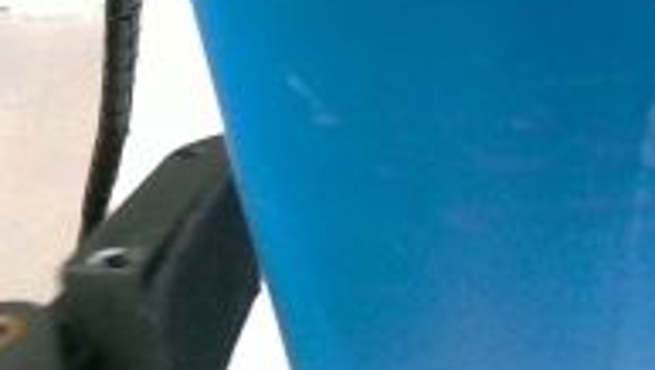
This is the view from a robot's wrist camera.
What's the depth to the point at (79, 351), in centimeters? 7.3cm
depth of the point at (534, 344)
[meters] 0.069m
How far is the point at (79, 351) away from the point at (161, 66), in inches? 10.8in
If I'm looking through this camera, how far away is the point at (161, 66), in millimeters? 335mm
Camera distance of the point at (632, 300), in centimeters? 6.5cm
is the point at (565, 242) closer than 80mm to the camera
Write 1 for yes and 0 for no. 1
